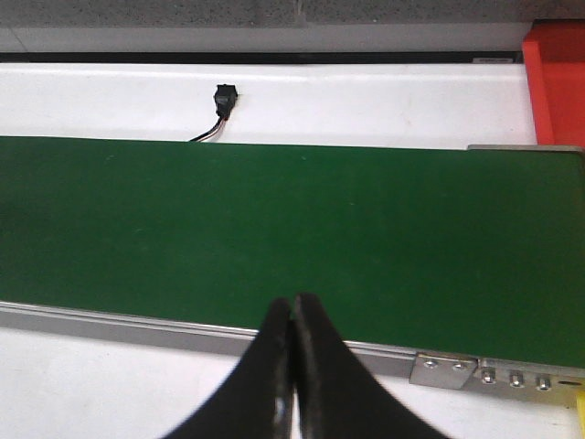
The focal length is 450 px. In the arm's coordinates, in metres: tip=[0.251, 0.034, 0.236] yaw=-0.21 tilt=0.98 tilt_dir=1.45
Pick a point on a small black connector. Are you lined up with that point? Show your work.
Small black connector: pixel (226, 95)
Where the gripper would land, going straight down: (341, 434)
Gap right in the image ≈ -0.100 m
Gap up in the image ≈ 0.333 m
Image right, in the arm's axes = (cos(yaw), sin(yaw)) = (cos(-0.21), sin(-0.21)) = (0.978, -0.208)
Image up, in the arm's axes = (-sin(yaw), cos(yaw)) = (0.208, 0.978)
Move = gap right × image right + gap up × image up = -0.100 × (0.978, -0.208) + 0.333 × (0.208, 0.978) = (-0.029, 0.346) m
Goal = tip + move = (0.251, 0.034) + (-0.029, 0.346) = (0.222, 0.380) m
Distance to move = √((-0.029)² + 0.346²) = 0.347 m
Lined up (within 0.02 m)? 0.347 ≥ 0.02, so no
